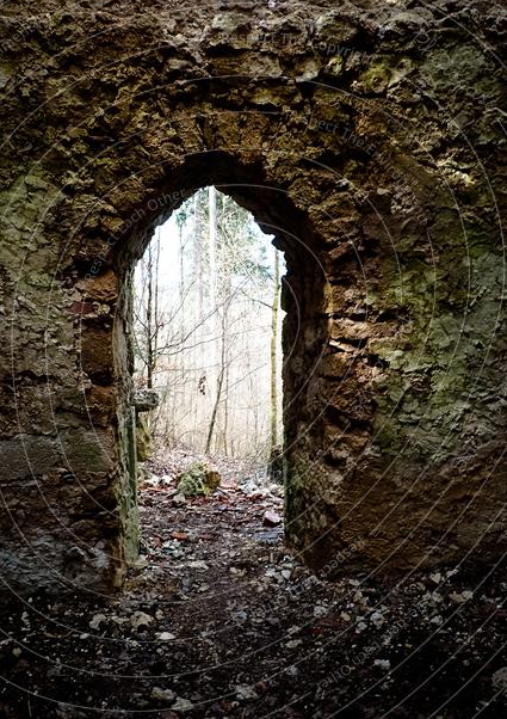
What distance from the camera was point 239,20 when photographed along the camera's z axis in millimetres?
3618

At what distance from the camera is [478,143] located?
3.71 metres

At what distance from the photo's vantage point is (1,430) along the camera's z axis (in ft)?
11.6

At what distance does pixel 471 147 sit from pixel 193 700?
3686 millimetres

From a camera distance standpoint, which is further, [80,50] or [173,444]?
[173,444]

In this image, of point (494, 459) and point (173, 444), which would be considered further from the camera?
point (173, 444)

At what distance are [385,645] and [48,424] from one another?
2.45m

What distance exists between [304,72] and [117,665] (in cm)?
381

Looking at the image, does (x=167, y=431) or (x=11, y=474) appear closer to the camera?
(x=11, y=474)

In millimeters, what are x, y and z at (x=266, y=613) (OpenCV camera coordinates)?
(85, 1683, 3698)

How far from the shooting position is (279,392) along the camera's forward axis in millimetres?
11468

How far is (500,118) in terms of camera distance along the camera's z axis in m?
3.69

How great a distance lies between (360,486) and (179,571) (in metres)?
1.62

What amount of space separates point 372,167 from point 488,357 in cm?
147

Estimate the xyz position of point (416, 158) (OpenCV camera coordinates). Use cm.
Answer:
(105, -130, 371)

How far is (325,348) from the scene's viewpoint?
13.1 feet

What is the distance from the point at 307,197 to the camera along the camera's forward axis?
374 cm

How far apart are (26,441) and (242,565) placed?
77.6 inches

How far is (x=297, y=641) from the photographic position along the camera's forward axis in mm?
3361

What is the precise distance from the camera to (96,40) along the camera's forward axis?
11.4ft

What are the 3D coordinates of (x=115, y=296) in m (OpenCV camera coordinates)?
(-0.92, -0.41, 3.66)
